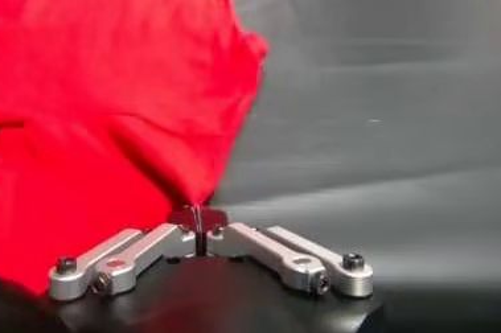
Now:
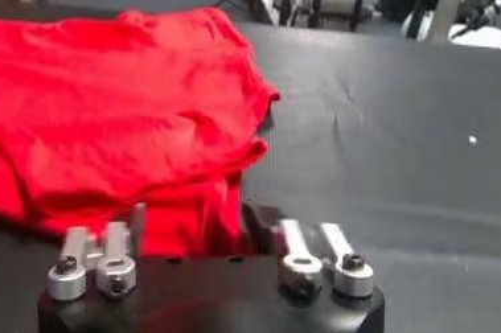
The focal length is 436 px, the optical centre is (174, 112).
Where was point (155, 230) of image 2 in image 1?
[188, 71]
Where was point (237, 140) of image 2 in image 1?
[225, 7]
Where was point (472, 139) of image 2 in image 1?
out of view
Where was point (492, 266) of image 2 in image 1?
[398, 67]
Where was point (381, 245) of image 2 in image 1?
[331, 64]
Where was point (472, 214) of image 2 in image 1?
[387, 39]
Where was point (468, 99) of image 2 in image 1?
out of view
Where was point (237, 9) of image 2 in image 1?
out of view
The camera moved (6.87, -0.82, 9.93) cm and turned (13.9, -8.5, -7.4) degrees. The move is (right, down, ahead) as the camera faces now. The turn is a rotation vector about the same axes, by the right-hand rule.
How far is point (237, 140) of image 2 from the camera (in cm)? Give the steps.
Match in image 1: (225, 7)
Lens distortion: small
With the camera's turn undone = (225, 7) rotated by (-13.9, 8.5, 7.4) degrees = (297, 125)
Parallax in x = 297 - 237 = 60 px
Pixels from centre = 297 - 174 = 123 px
Depth = (focal length × move right - pixels from centre × move ahead) / parallax = (436 × 6.87 - 123 × 9.93) / 60 = (2995.32 - 1221.39) / 60 = 1773.93 / 60 = 29.6 cm
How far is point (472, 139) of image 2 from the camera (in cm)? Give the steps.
Match in image 1: out of view, so can't triangulate
Estimated depth ≈ 35.3 cm
